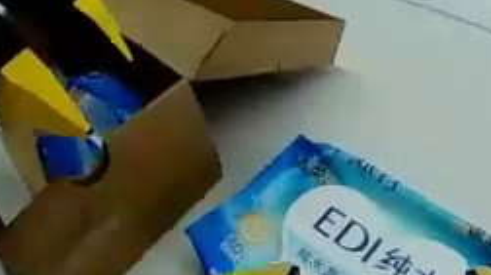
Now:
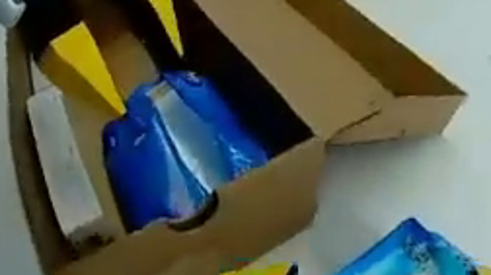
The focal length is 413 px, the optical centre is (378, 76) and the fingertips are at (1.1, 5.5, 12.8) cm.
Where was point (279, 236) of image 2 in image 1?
[190, 188]
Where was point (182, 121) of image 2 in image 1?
[94, 110]
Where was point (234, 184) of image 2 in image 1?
[116, 133]
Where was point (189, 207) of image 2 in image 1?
[91, 167]
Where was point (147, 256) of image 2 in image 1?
[64, 215]
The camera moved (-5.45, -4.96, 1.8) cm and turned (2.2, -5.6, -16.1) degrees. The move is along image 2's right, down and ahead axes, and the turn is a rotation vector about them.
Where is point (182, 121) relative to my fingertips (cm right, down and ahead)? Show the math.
In image 1: (94, 110)
Lens distortion: too large to triangulate
Depth ≈ 23.3 cm
Right of the camera ≈ -12.1 cm
Down from the camera ≈ 2.8 cm
Offset = (right, down, depth) − fingertips = (-12.1, 2.8, 23.3) − (1.1, 5.5, 12.8) = (-13.2, -2.7, 10.5) cm
Between the fingers? no
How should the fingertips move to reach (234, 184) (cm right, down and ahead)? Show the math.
In image 1: (116, 133)
Lens distortion: too large to triangulate
Depth ≈ 17.6 cm
Right of the camera ≈ -6.6 cm
Down from the camera ≈ 4.9 cm
Offset = (right, down, depth) − fingertips = (-6.6, 4.9, 17.6) − (1.1, 5.5, 12.8) = (-7.7, -0.6, 4.8) cm
Between the fingers? no
